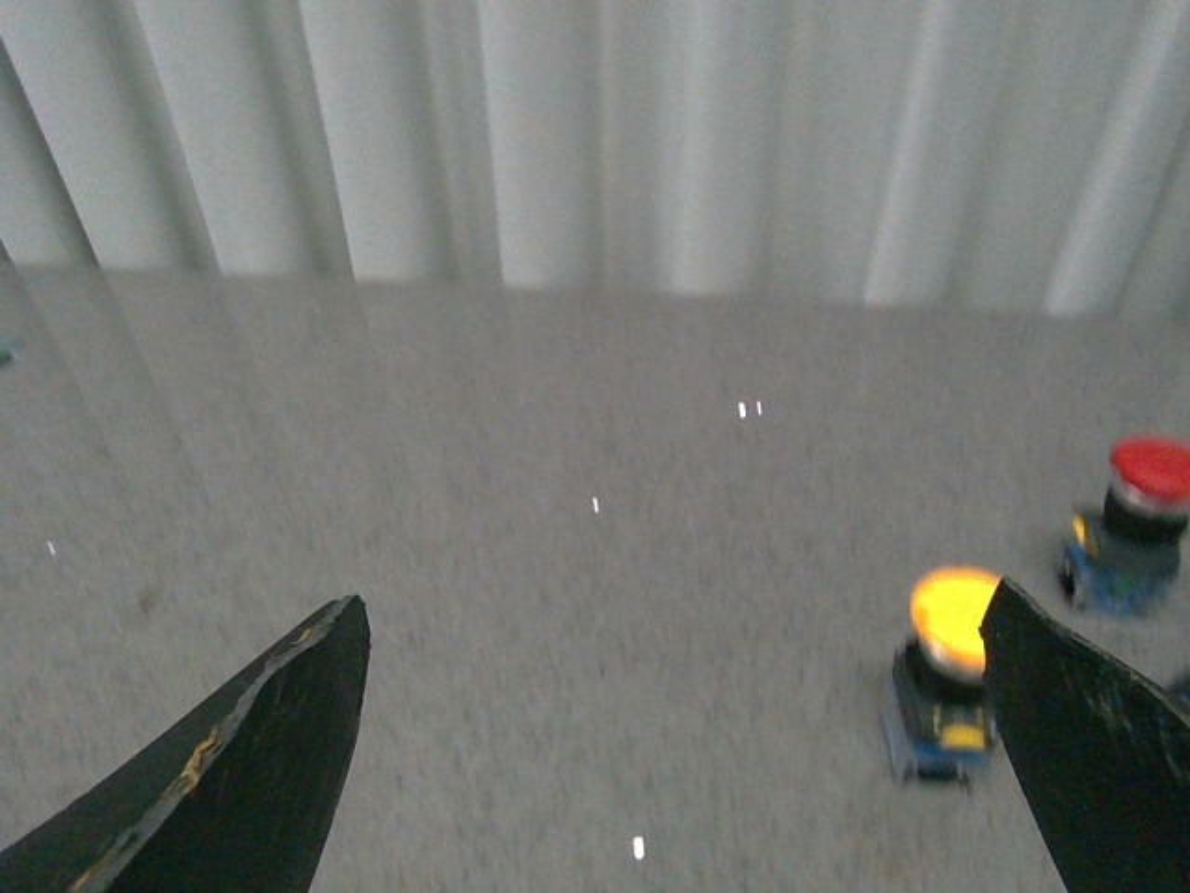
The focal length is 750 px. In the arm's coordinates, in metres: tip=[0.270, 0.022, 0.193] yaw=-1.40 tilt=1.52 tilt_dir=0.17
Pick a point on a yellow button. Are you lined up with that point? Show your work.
Yellow button: at (945, 674)
Going straight down, the gripper lands: below the picture
Offset right in the picture ≈ 0.104 m
Offset up in the picture ≈ 0.093 m
Picture right, in the arm's axes = (cos(yaw), sin(yaw)) = (cos(-1.40), sin(-1.40)) = (0.170, -0.985)
Picture up, in the arm's axes = (-sin(yaw), cos(yaw)) = (0.985, 0.170)
Move = offset right × picture right + offset up × picture up = 0.104 × (0.170, -0.985) + 0.093 × (0.985, 0.170) = (0.109, -0.087) m
Goal = tip + move = (0.270, 0.022) + (0.109, -0.087) = (0.379, -0.065) m
Length of the move = √(0.109² + (-0.087)²) = 0.139 m
Lined up (within 0.02 m)? 0.139 ≥ 0.02, so no
